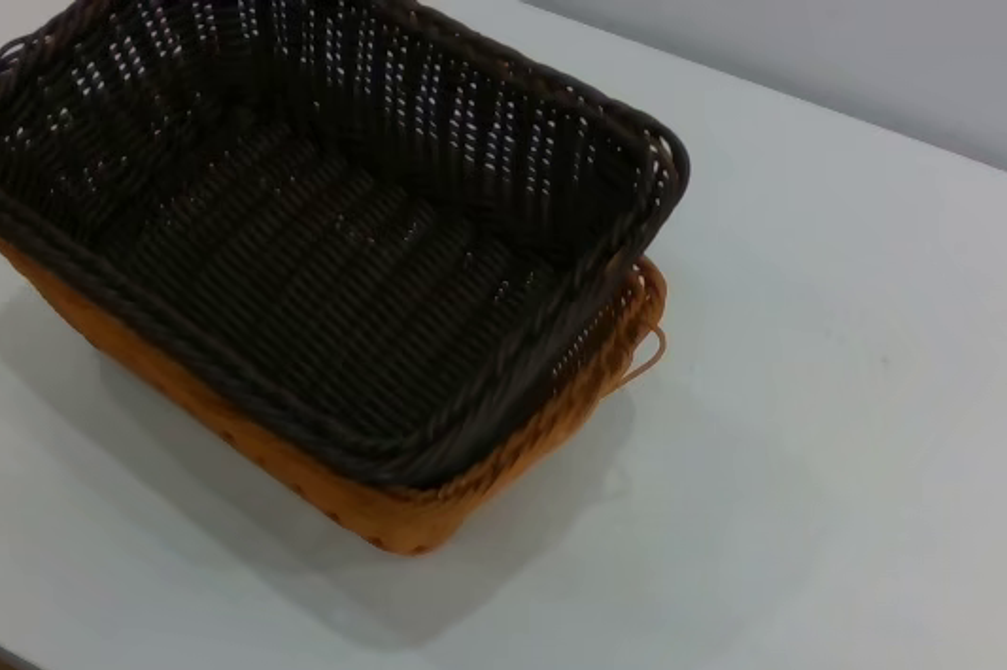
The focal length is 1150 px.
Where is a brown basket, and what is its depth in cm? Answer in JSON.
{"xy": [358, 212], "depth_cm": 61.0}
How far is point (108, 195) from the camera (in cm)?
59.0
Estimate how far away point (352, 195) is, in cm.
61.7
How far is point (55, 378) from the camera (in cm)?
58.4
